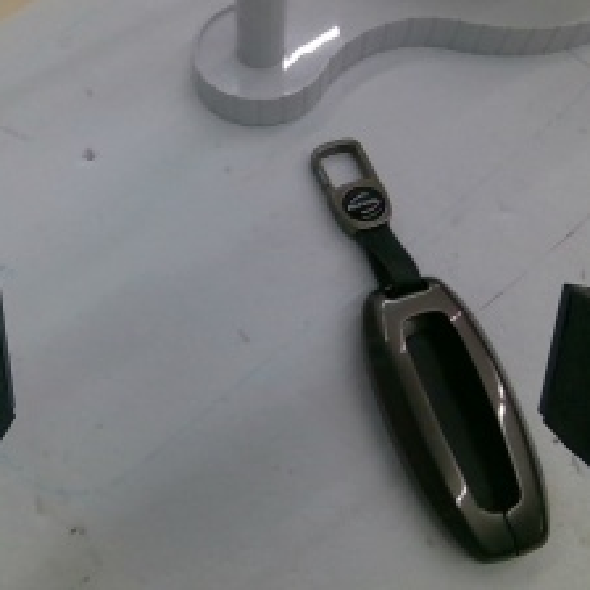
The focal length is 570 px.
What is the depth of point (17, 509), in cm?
18.7
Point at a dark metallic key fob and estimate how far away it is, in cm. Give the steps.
Location: (441, 388)
Edge pixels: (330, 142), (513, 554)
Span in the image = √((513 - 330)² + (554 - 142)²) = 451 px
Real span ≈ 15.5 cm
Distance from the camera = focal length × real span / span in the image = 570 × 15.5 / 451 = 19.6 cm
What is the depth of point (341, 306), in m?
0.209
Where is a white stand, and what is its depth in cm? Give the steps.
Location: (359, 6)
Edge pixels: (198, 42), (586, 42)
Span in the image = 586 - 198 = 388 px
Real span ≈ 16.9 cm
Distance from the camera = focal length × real span / span in the image = 570 × 16.9 / 388 = 24.8 cm
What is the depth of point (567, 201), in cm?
22.1
